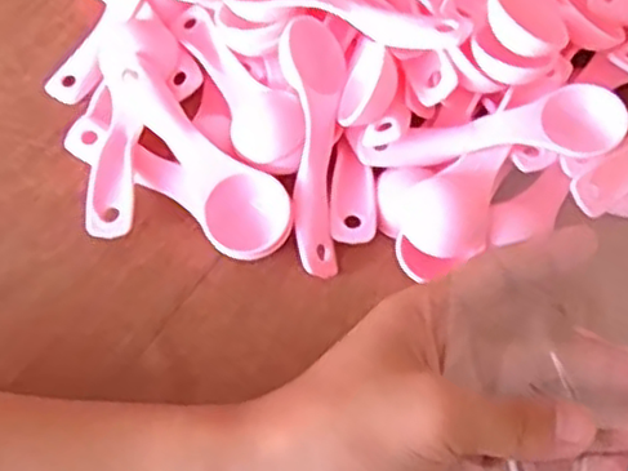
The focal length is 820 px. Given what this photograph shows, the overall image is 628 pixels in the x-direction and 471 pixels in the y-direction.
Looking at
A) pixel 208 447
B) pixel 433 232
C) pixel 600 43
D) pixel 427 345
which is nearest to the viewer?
pixel 208 447

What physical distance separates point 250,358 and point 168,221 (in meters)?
0.080

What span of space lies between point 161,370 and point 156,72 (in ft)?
0.467

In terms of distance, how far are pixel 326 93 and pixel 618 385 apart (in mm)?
181

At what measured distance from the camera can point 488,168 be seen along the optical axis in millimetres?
361

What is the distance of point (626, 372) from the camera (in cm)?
27.6

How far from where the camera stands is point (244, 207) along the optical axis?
356mm

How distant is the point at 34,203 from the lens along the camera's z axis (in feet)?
1.261

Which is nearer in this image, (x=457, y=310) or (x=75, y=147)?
(x=457, y=310)

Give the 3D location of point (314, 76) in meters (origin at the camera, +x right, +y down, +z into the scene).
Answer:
(0.001, -0.070, 0.369)

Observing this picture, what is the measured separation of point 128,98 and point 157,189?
0.045 meters

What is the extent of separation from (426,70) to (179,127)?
4.44 inches

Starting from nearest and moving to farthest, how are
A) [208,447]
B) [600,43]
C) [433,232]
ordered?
[208,447] → [433,232] → [600,43]

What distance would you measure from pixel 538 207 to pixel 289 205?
115 mm

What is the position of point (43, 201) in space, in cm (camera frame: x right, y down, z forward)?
(-12.3, -1.5, 38.4)

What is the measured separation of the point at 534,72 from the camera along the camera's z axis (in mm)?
347

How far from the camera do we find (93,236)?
36.3cm

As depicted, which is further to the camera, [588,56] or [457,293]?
[588,56]

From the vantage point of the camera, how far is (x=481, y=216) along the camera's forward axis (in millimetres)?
353

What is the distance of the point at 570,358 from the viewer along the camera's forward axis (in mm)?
282

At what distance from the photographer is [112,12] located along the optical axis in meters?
0.420

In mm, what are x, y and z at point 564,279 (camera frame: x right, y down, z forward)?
(93, 16, 299)

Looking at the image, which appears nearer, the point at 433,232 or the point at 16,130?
the point at 433,232
